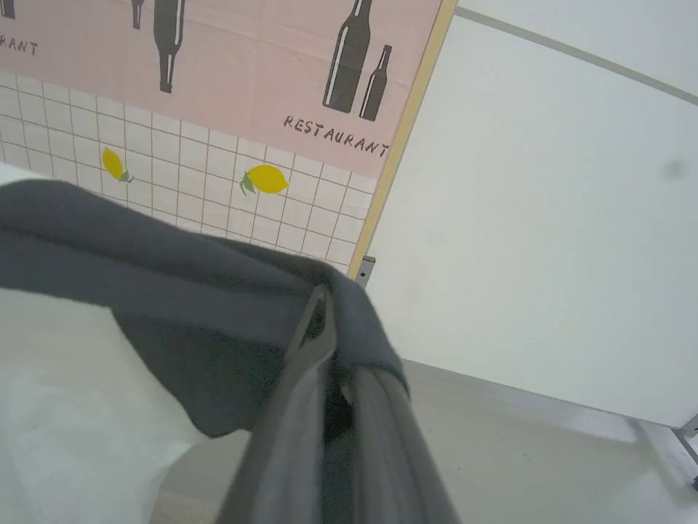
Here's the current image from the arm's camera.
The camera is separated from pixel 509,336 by 0.979 metres.
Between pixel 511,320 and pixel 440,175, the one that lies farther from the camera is pixel 511,320.
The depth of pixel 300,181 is 0.622 metres.
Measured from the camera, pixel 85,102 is 0.560 metres away.
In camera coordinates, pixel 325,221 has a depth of 0.656 metres.
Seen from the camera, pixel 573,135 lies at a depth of 0.707 metres.
